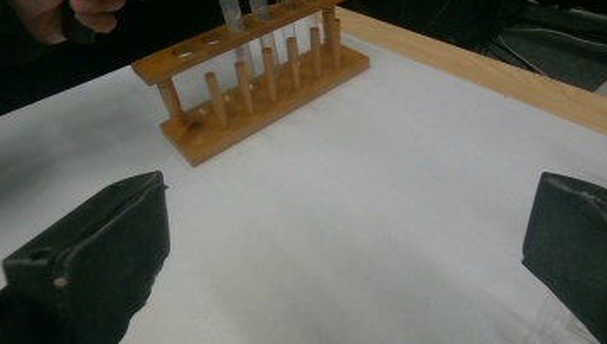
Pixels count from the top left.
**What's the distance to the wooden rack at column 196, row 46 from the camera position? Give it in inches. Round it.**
13 in

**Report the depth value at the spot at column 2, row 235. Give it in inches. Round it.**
12 in

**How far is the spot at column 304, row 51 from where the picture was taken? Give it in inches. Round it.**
19 in

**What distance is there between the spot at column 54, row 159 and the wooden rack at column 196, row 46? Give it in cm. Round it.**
19 cm

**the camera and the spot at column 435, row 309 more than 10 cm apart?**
yes

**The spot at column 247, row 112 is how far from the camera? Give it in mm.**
367 mm

